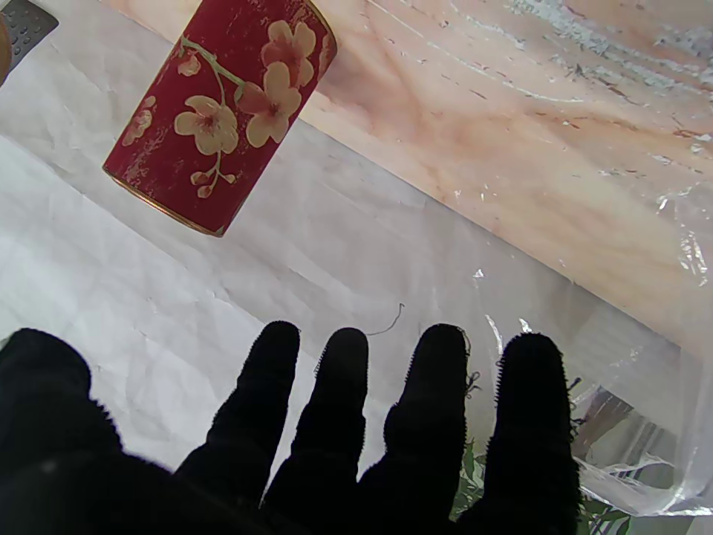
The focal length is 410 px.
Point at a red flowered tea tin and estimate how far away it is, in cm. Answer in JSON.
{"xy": [252, 56], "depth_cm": 26.1}
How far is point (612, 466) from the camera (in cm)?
46.9
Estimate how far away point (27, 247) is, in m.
0.523
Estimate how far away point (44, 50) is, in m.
0.539
